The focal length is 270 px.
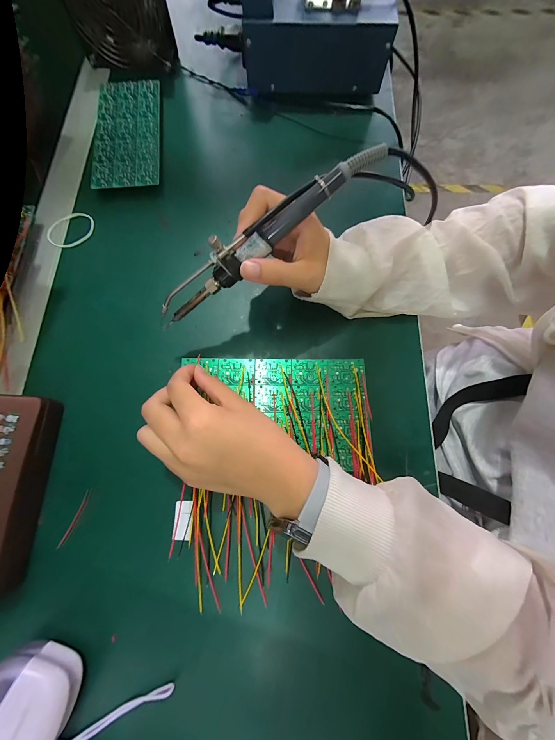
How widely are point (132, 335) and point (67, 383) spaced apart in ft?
0.254

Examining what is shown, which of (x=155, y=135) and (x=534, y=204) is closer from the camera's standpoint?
(x=534, y=204)

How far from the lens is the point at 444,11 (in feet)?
4.400

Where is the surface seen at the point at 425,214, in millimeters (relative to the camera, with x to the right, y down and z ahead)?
(617, -650, 1128)

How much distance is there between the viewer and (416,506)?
0.192 meters

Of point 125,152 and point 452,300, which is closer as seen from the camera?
point 452,300

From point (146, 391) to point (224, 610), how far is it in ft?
0.668

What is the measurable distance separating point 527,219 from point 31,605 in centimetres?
53.6

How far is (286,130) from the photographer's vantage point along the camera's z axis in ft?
1.163

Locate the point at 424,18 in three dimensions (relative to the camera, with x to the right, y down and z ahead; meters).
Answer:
(0.713, -1.705, 1.311)

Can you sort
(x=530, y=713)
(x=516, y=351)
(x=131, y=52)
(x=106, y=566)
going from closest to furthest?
(x=530, y=713), (x=106, y=566), (x=516, y=351), (x=131, y=52)

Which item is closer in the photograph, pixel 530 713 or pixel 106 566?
pixel 530 713

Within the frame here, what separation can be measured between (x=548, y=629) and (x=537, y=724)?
0.046m

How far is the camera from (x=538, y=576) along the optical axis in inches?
7.32

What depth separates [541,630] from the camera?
6.39 inches

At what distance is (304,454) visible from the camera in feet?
0.667

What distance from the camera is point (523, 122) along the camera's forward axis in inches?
51.03

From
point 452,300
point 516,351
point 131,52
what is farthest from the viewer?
point 131,52

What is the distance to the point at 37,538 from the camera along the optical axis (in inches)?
9.09

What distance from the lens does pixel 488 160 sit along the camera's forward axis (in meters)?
1.200

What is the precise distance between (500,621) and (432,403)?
0.231 metres

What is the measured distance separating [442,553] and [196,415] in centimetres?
18.4

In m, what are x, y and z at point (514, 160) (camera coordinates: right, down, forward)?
(1.064, -0.940, 1.215)
